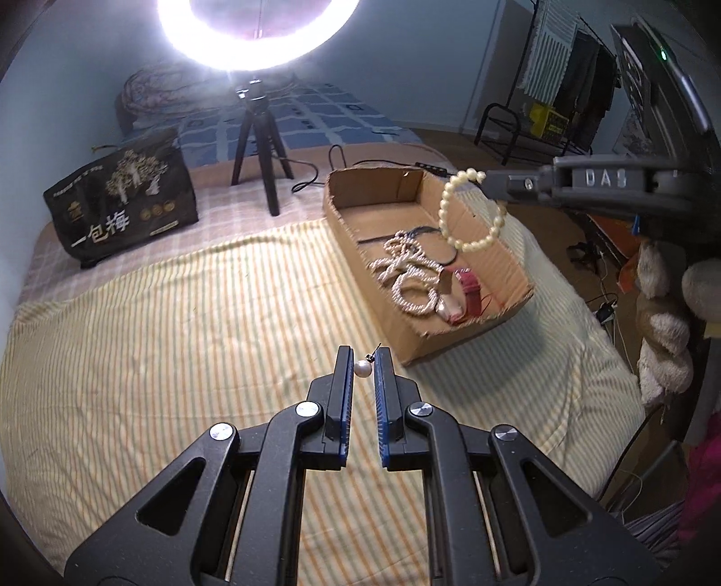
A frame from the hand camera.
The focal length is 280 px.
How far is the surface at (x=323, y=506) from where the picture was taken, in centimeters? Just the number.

17.0

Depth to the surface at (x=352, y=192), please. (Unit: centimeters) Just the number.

39.2

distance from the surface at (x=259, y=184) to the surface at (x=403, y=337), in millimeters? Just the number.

372

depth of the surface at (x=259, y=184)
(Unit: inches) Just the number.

17.5

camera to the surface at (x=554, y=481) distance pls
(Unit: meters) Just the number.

0.044

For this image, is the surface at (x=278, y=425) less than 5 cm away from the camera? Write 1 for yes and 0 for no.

0

